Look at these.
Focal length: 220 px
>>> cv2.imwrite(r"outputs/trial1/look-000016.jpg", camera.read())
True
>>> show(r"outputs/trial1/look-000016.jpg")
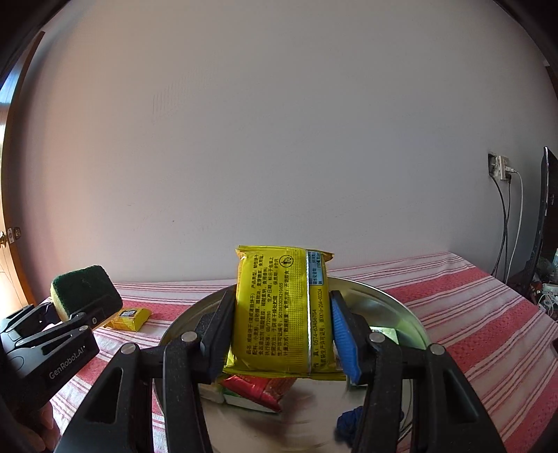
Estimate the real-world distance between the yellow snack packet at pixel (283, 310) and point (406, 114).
47.4 cm
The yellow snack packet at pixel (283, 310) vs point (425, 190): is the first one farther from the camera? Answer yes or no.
no
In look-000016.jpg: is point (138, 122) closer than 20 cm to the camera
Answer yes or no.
no
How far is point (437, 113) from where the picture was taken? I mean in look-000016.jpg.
34.2 cm
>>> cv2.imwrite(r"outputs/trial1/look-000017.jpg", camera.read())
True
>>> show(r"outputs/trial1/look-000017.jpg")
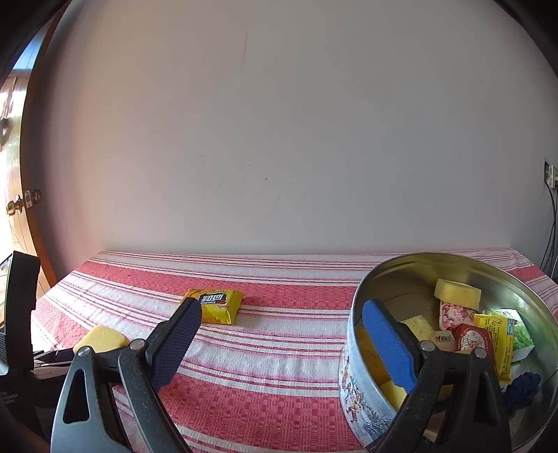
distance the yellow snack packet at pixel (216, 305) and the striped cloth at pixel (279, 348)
8.8 cm
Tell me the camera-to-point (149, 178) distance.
36.6 cm
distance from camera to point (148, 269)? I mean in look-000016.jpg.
42.3 cm
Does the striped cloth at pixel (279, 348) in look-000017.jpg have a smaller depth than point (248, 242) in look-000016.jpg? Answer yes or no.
yes
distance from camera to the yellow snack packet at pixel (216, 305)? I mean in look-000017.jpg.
23.1 cm
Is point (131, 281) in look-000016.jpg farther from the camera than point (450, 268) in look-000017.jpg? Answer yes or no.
yes
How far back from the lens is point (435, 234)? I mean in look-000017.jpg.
36.2 cm
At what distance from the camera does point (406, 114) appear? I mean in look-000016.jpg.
34.5 cm
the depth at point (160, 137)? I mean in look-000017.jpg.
33.3 cm
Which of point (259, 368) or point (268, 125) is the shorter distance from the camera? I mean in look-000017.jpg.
point (259, 368)
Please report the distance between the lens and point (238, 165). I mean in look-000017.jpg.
34.8 cm
